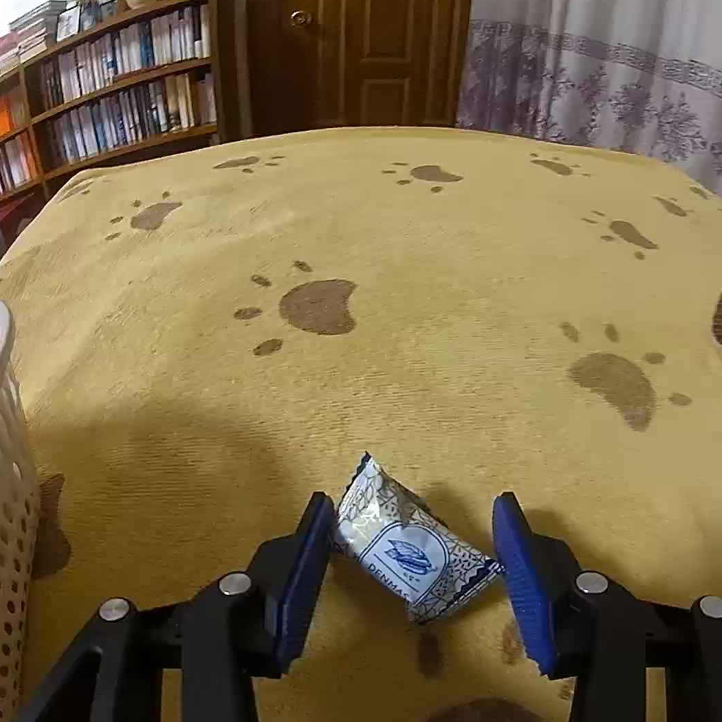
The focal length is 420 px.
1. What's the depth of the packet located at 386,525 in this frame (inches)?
4 inches from the camera.
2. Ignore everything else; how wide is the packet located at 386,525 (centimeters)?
It's about 2 centimeters across.
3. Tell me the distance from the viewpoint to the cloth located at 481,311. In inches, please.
About 8 inches.
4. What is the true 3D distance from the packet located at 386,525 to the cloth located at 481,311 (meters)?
Looks like 0.13 meters.
